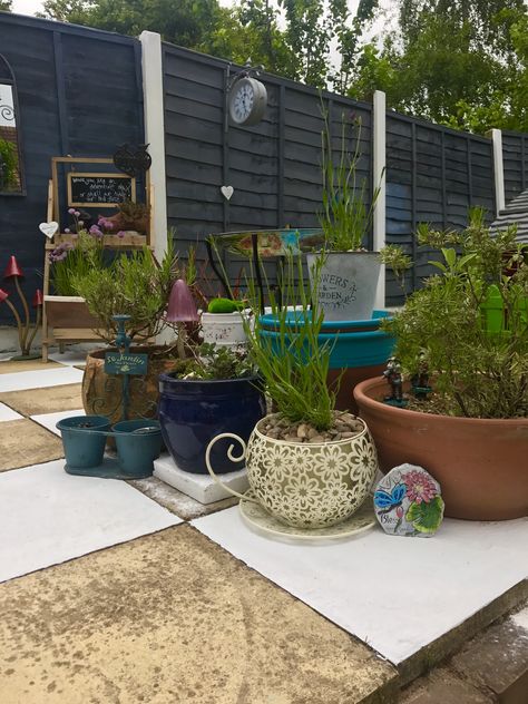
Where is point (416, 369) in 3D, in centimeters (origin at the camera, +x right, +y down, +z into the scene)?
(46, 5, 167)

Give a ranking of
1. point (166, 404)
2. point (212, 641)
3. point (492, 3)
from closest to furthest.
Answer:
point (212, 641) → point (166, 404) → point (492, 3)

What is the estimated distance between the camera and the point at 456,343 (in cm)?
142

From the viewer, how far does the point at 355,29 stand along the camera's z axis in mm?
13414

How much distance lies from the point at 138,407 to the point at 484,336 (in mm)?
1203

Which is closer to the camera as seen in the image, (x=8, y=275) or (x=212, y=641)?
(x=212, y=641)

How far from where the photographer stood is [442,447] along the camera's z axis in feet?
4.62

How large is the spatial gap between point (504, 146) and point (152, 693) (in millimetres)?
9603

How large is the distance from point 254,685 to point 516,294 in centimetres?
111

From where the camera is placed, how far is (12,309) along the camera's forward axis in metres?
4.21

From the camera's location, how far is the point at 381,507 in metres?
1.42

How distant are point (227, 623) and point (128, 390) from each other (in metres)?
1.08

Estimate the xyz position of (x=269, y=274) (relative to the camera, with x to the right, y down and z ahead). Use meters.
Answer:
(0.05, -0.82, 5.82)

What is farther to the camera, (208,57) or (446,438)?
(208,57)

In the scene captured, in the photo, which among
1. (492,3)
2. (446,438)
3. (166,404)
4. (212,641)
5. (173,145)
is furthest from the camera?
(492,3)

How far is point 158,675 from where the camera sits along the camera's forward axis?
922 mm

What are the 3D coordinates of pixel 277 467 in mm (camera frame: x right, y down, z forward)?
(35, 291, 1393)

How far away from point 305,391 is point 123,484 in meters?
0.71

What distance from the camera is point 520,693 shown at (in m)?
0.96

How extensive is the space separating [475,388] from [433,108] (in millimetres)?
14991

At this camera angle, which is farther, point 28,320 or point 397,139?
point 397,139

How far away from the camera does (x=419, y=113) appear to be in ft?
47.9

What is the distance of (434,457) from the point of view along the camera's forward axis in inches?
56.2
